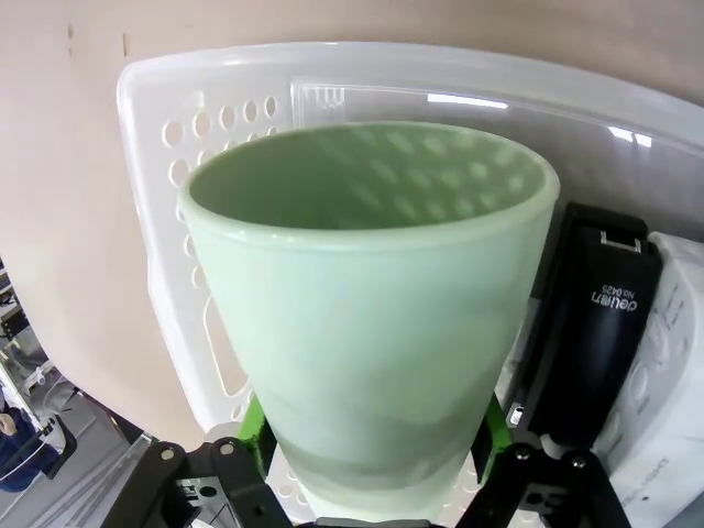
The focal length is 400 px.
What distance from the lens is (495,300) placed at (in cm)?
7.2

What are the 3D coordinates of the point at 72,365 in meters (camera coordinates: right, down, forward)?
(-0.381, 0.126, 0.434)

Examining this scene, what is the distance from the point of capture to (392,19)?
11.9cm

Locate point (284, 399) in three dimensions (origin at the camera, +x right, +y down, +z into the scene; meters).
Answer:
(-0.016, 0.030, 0.090)

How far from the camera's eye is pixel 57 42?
176 mm

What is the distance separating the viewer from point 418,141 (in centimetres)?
12.0

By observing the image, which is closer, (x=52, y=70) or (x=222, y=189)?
(x=222, y=189)

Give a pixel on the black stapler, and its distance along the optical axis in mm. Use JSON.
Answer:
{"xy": [589, 319], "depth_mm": 105}

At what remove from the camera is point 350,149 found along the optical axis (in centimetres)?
12.4

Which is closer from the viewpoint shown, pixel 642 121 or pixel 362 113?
pixel 642 121

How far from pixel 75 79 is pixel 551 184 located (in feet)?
0.869

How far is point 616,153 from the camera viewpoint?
0.364 ft

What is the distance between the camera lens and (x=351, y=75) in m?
0.134

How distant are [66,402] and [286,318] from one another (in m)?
2.730

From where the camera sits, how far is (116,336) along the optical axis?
31.8 centimetres

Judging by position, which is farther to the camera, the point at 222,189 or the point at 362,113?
the point at 362,113

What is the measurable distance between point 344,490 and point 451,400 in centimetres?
5.2

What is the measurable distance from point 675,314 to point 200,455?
0.141m
